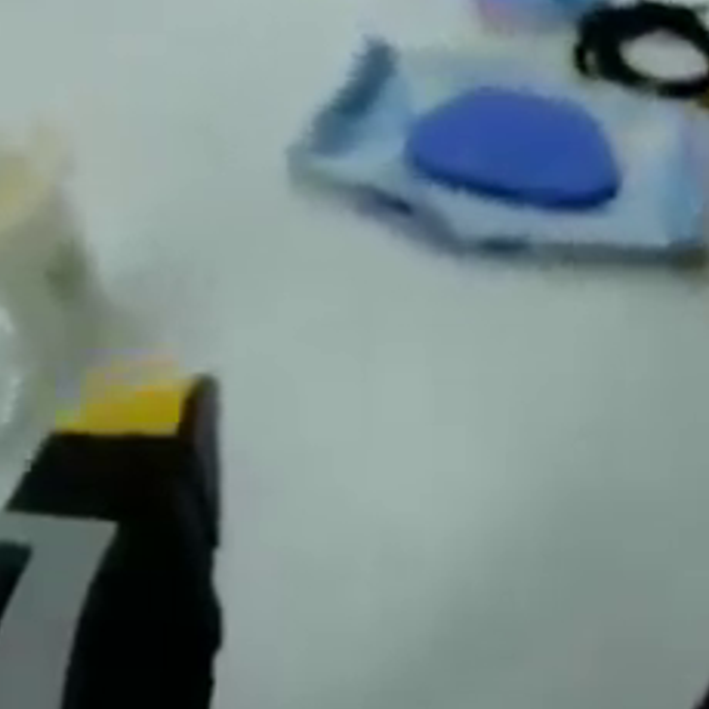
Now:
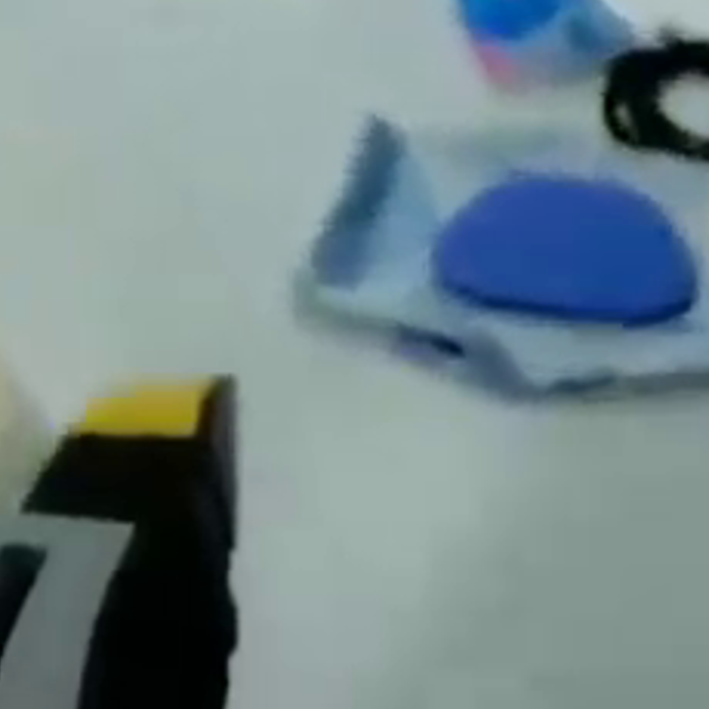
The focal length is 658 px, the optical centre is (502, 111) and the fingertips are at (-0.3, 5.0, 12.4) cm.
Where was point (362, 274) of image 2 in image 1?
[346, 148]
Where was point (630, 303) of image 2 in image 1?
[560, 189]
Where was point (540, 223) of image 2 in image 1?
[498, 126]
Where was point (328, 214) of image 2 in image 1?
[325, 104]
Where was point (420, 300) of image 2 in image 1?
[391, 172]
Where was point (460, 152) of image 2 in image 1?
[440, 69]
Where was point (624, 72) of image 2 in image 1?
[597, 25]
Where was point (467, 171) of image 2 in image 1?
[443, 82]
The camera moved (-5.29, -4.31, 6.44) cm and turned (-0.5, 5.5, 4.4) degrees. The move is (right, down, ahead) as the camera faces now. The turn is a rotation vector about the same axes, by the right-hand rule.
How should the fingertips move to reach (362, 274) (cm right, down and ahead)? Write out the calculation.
Match in image 1: (346, 148)
Lens distortion: small
Without the rotation = (346, 148) rotated by (0.5, -5.5, -4.4) degrees = (281, 158)
Disparity in y = 158 − 274 = -116 px
Pixels from centre = 158 − 111 = 47 px
Depth = (focal length × move down − pixels from centre × move ahead) ÷ disparity = (658 × (-4.31) − 47 × 6.44) ÷ (-116) = (-2835.98 − 302.68) ÷ (-116) = -3138.66 ÷ (-116) = 27.1 cm
Right of the camera ≈ -6.0 cm
Down from the camera ≈ 7.0 cm
From the fingertips = (right, down, depth) − fingertips = (-6.0, 7.0, 27.1) − (-0.3, 5.0, 12.4) = (-5.7, 2.0, 14.7) cm
Between the fingers? no
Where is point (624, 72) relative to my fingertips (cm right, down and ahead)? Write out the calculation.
Match in image 1: (597, 25)
Lens distortion: small
Without the rotation = (597, 25) rotated by (0.5, -5.5, -4.4) degrees = (526, 15)
Disparity in x = 526 − 624 = -98 px
Pixels from centre = 526 − 502 = 24 px
Depth = (focal length × move right − pixels from centre × move ahead) ÷ disparity = (658 × (-5.29) − 24 × 6.44) ÷ (-98) = (-3480.82 − 154.56) ÷ (-98) = -3635.38 ÷ (-98) = 37.1 cm
Right of the camera = (x − centre x) × depth ÷ focal length = (624 − 502) × 37.1 ÷ 658 = 6.9 cm
Down from the camera = (y − centre y) × depth ÷ focal length = (72 − 111) × 37.1 ÷ 658 = -2.2 cm
From the fingertips = (right, down, depth) − fingertips = (6.9, -2.2, 37.1) − (-0.3, 5.0, 12.4) = (7.2, -7.2, 24.7) cm
Between the fingers? no
